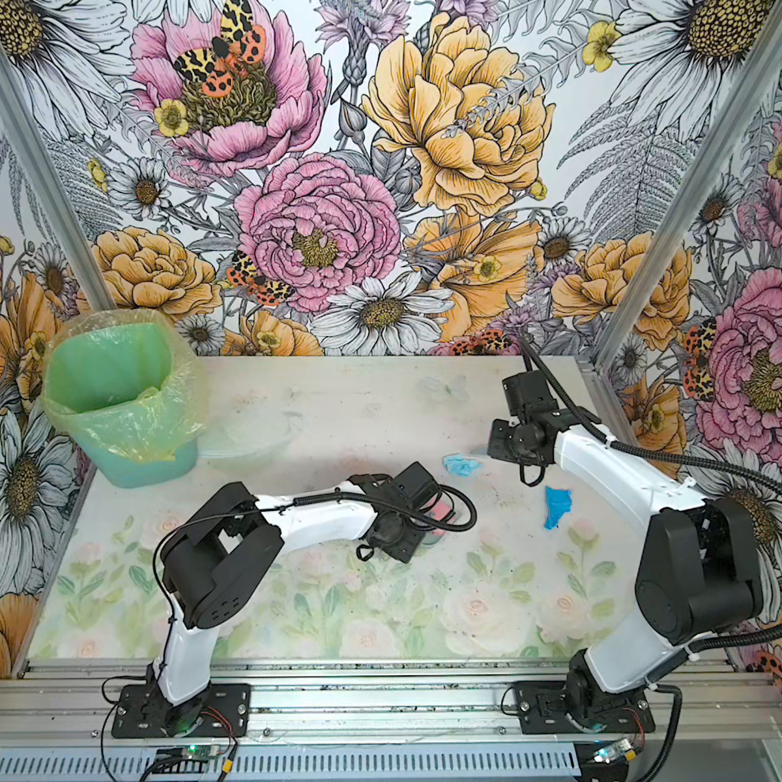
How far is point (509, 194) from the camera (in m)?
0.953
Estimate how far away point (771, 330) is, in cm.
78.9
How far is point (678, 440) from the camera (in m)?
1.007
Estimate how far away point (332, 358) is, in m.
1.269
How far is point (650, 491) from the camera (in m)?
0.517
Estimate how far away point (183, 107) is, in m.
0.832
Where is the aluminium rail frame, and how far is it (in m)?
(321, 719), 0.748 m
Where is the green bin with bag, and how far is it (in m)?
(130, 386), 1.000 m
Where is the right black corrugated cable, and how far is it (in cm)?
(769, 481), 47.3 cm
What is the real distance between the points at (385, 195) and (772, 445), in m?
0.784
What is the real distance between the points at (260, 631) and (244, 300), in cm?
69.5
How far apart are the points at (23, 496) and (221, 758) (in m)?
0.537
